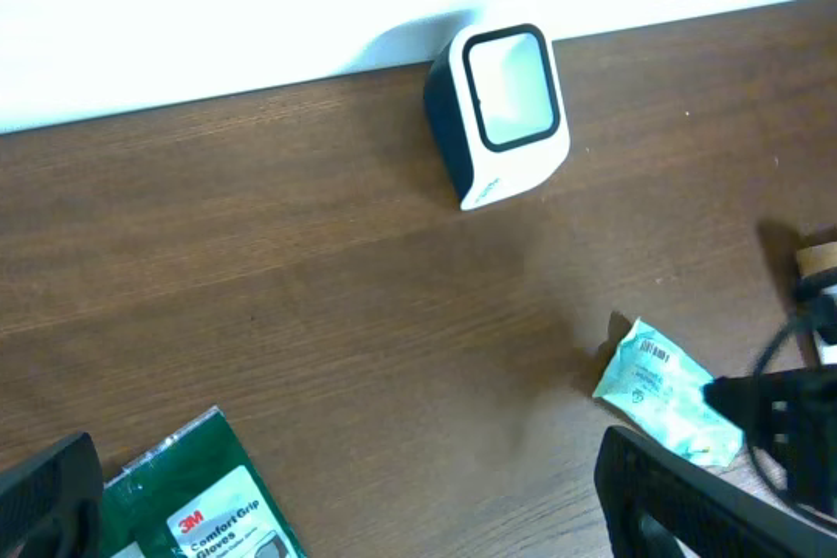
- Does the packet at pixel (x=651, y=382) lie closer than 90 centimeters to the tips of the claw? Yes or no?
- Yes.
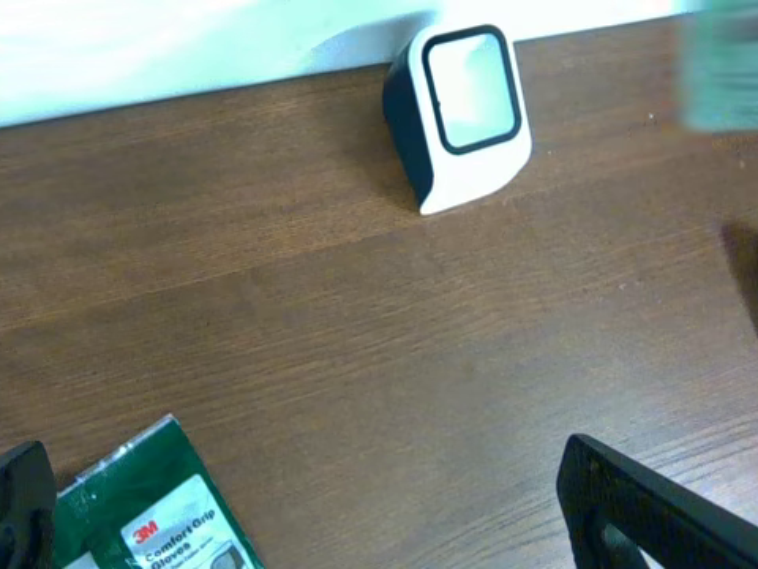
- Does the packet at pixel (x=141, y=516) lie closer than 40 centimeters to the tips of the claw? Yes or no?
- Yes.
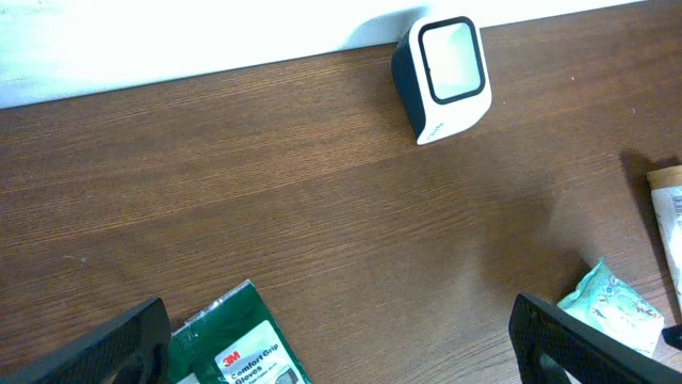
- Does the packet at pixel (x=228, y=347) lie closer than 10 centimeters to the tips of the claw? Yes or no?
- No.
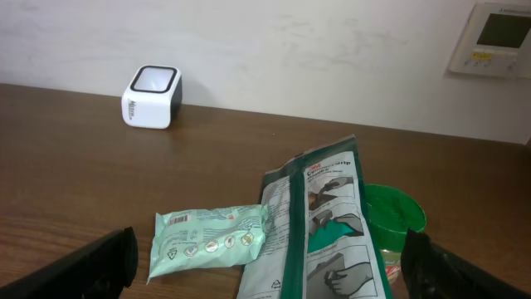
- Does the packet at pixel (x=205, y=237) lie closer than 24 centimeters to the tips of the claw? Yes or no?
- Yes.
